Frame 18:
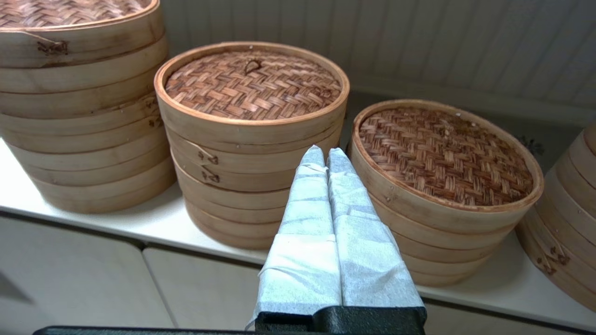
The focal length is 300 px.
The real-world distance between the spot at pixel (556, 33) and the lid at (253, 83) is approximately 75 cm.
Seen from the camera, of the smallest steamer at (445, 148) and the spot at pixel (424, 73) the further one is the spot at pixel (424, 73).
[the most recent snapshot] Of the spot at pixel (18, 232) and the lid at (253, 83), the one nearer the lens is the lid at (253, 83).
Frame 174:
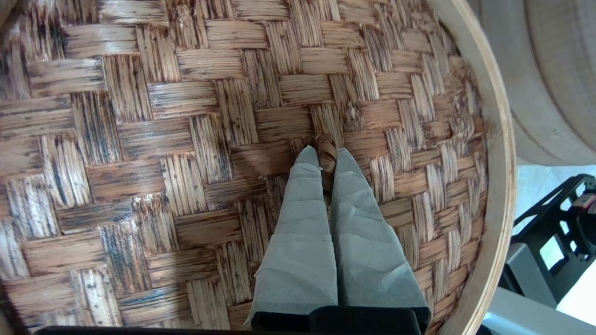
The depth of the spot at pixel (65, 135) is 11 cm.
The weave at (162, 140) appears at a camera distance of 11 cm.
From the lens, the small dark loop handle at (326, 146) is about 13 cm away.
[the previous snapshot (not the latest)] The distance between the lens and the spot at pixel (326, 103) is 40 cm.
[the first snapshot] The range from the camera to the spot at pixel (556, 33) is 70 cm.
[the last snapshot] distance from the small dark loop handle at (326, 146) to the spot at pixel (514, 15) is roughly 20 cm
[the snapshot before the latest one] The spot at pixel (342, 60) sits 85 cm from the camera.
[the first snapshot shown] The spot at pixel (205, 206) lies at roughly 44 cm from the camera.
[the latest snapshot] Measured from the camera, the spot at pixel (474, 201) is 18 cm away.
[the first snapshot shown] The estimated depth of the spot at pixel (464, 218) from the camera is 35 cm.
